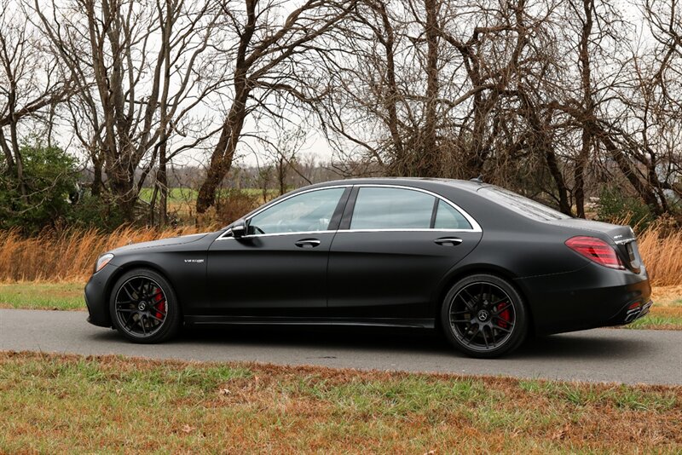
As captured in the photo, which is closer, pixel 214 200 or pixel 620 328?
pixel 620 328

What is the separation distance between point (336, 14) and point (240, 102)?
3776mm

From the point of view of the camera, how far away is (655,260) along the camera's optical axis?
16.5 metres

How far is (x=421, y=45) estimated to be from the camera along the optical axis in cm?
2106

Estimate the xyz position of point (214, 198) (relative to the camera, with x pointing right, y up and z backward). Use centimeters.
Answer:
(-404, 91, -2831)

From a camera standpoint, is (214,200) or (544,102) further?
(214,200)

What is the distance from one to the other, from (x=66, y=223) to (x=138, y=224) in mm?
2995

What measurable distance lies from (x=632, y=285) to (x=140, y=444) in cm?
438

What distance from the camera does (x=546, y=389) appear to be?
616 cm

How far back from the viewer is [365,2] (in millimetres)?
24766

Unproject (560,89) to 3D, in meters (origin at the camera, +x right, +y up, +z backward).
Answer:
(5.02, 3.15, -20.31)

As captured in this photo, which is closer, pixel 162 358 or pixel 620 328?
pixel 162 358

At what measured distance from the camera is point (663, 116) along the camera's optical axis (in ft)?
67.6

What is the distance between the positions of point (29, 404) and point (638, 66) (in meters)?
18.0

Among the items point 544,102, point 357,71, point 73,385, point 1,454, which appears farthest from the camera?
point 357,71

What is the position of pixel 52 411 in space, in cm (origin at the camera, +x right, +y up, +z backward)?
(-189, -121, -580)

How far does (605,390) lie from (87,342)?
527cm

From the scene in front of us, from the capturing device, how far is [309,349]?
8.43m

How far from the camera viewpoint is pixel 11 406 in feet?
19.6

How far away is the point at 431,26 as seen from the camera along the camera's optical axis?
20797 mm

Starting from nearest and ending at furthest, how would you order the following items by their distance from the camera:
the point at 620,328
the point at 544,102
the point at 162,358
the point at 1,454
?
1. the point at 1,454
2. the point at 162,358
3. the point at 620,328
4. the point at 544,102

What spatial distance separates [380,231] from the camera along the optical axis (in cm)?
812

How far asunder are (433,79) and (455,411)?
15.4 meters
